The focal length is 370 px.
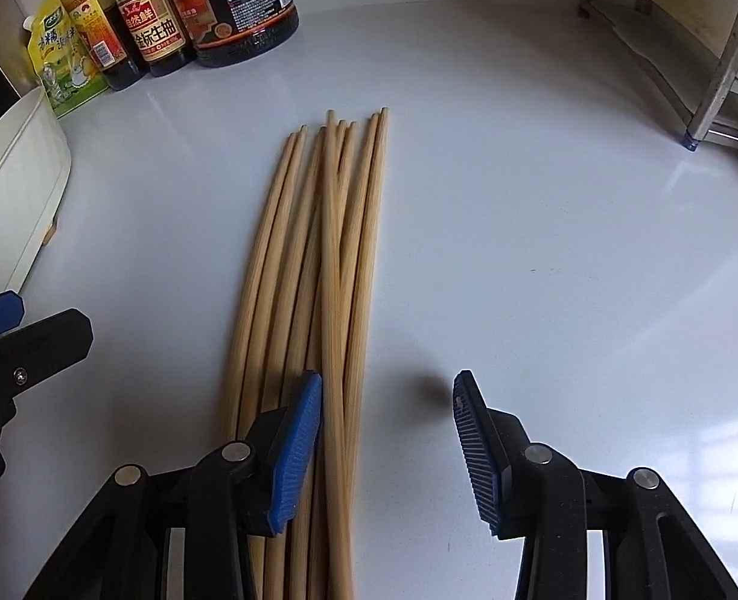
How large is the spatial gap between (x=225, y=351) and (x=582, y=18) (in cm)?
42.1

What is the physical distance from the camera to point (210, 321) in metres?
0.15

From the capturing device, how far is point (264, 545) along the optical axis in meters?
0.11

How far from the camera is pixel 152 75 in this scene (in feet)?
0.94

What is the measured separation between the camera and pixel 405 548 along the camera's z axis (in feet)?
0.35

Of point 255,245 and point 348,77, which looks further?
point 348,77

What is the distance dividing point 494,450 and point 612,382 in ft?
0.25

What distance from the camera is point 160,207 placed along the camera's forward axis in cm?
19.2

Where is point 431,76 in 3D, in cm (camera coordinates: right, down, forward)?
(4.0, -14.8, 21.0)

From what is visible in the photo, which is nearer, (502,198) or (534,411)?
(534,411)

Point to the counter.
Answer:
[506, 248]

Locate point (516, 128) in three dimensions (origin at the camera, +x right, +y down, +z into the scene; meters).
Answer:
(0.081, -0.096, 0.180)

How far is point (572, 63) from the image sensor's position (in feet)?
0.68

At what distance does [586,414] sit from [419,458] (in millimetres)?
64

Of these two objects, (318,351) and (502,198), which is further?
(502,198)

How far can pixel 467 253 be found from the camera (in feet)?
0.49

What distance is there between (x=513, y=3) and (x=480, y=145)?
247 mm

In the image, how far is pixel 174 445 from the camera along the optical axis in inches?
5.16
